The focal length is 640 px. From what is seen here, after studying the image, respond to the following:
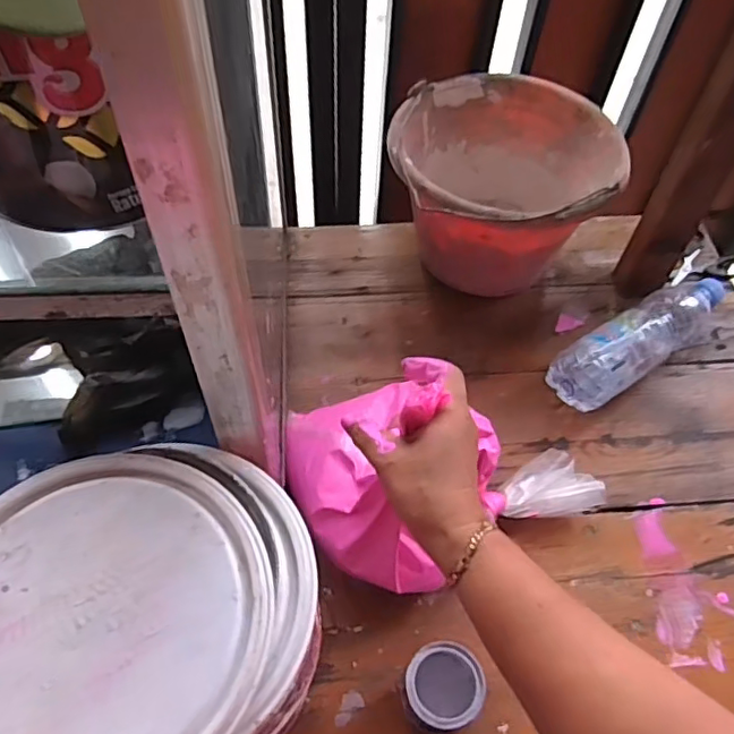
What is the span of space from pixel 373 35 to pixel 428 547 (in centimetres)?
59.8

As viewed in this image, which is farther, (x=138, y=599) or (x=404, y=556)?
(x=404, y=556)

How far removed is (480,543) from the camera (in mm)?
400

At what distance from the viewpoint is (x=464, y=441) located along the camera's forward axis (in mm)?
438

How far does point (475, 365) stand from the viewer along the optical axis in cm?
69.8

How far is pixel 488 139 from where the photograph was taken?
78.8 cm

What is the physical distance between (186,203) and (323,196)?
0.68m

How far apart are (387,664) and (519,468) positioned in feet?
0.71

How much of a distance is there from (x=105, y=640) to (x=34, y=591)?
0.157 ft

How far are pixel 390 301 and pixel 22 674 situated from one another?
510 millimetres

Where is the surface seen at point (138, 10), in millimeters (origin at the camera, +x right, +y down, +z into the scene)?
(-68, -106, 191)

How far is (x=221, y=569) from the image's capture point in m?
0.34

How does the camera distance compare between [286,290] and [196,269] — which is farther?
[286,290]

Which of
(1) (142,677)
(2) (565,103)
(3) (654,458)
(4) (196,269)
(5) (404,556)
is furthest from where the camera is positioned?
(2) (565,103)

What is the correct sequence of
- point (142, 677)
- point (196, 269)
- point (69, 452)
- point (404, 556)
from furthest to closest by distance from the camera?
point (69, 452) > point (404, 556) > point (142, 677) > point (196, 269)

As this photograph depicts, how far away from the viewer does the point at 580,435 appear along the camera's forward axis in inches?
25.62

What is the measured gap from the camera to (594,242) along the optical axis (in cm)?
81.0

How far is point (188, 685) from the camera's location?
1.037 feet

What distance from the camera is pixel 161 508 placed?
359 millimetres

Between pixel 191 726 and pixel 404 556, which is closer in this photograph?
pixel 191 726

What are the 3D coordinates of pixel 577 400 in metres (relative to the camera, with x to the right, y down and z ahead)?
(0.212, 0.034, 0.648)

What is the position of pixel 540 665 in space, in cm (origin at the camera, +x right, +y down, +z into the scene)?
(9.8, 16.8, 36.2)

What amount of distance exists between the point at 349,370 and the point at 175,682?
0.41 m
